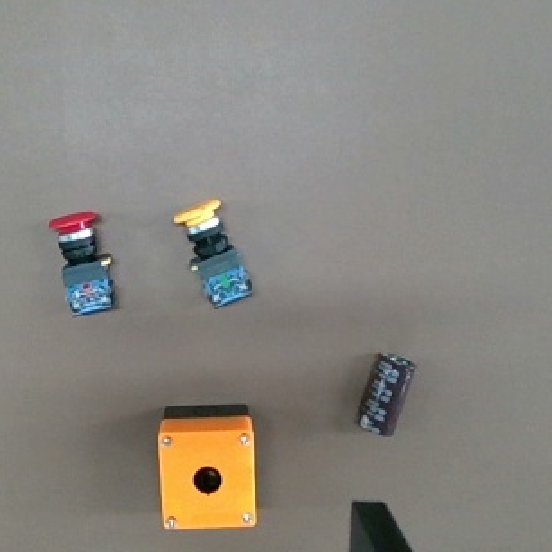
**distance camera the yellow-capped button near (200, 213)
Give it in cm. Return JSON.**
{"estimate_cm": 53.7}

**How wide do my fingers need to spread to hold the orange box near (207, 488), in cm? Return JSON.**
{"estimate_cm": 7.1}

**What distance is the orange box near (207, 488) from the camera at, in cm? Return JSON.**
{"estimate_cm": 54.0}

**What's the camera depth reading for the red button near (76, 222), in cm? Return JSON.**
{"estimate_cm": 54.0}

